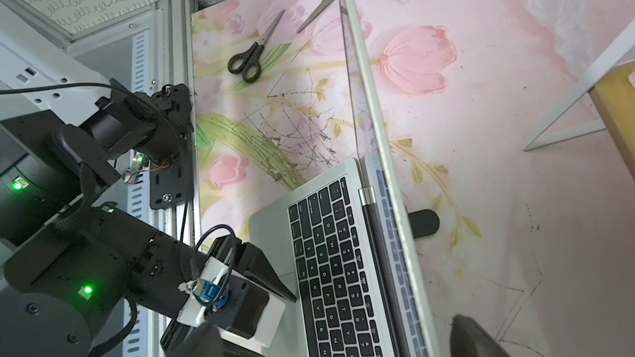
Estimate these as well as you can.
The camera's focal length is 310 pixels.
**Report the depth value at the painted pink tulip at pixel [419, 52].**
~46.9 cm.

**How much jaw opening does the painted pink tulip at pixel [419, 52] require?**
~10.7 cm.

